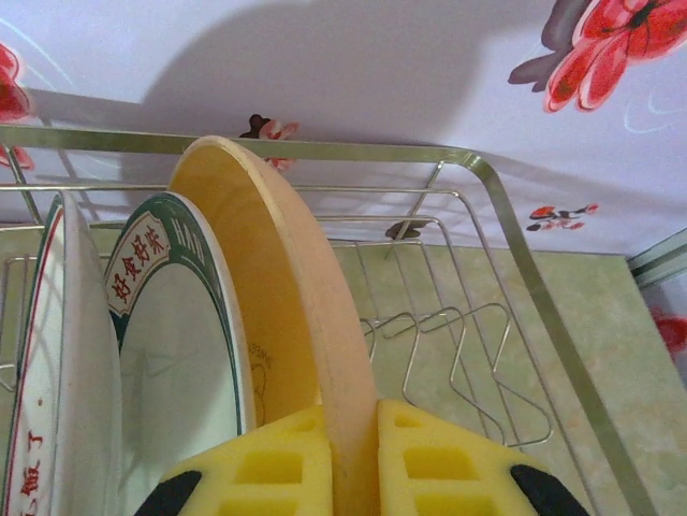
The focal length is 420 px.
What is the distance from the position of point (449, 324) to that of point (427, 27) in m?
0.223

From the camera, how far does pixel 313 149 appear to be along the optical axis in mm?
243

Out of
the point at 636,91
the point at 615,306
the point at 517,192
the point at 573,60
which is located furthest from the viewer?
the point at 615,306

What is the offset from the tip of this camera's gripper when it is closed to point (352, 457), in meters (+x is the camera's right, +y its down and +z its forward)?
(-0.001, -0.002, -0.021)

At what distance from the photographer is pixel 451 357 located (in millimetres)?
328

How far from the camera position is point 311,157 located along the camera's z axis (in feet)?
0.811

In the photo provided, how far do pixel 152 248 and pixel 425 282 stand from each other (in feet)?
0.766

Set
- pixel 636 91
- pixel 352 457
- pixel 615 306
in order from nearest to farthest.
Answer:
pixel 352 457 < pixel 636 91 < pixel 615 306

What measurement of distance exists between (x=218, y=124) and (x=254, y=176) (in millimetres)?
146

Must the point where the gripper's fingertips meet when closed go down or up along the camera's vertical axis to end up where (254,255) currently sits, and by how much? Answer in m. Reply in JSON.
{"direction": "up", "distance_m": 0.038}

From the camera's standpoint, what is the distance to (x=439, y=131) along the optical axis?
256 millimetres

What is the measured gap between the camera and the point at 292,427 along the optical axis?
0.078m

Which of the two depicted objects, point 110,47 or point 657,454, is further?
point 657,454

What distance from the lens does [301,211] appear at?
0.099 m

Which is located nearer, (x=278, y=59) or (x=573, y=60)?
(x=278, y=59)

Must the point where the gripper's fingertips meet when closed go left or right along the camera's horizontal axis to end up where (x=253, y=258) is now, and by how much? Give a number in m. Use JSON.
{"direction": "left", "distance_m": 0.036}

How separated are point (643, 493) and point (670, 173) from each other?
252 millimetres

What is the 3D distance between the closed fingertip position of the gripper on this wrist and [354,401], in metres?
0.019

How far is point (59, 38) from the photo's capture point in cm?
17.6

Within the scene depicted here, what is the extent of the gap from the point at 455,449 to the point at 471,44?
0.198 metres

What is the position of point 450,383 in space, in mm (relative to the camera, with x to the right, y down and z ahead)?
(79, 94, 315)

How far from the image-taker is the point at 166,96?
8.20 inches

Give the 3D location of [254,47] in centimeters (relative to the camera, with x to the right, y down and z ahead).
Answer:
(-4.2, -9.8, 19.2)

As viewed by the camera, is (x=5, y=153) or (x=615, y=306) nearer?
(x=5, y=153)

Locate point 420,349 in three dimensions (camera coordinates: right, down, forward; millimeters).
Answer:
(57, 70, 322)

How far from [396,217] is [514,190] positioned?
0.314 feet

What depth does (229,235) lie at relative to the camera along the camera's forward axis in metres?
0.163
